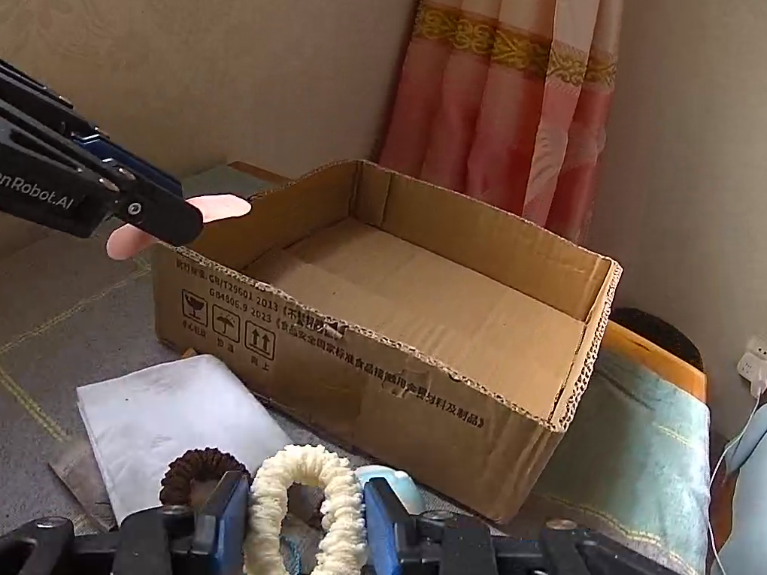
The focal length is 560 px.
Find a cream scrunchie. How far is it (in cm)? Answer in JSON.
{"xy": [298, 465], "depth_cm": 14.3}
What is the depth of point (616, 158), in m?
1.01
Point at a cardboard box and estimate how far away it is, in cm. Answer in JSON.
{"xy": [410, 319], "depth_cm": 38.6}
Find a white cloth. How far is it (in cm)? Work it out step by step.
Pixel: (144, 418)
Edge pixels: (95, 455), (257, 400)
Apparent size = √((257 − 95)² + (455 − 400)²) = 171 px
Real size ≈ 8.8 cm
Distance = focal length × real size ÷ apparent size = 560 × 8.8 ÷ 171 = 28.8 cm
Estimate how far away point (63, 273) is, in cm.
41.5
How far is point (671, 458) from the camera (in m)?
0.33
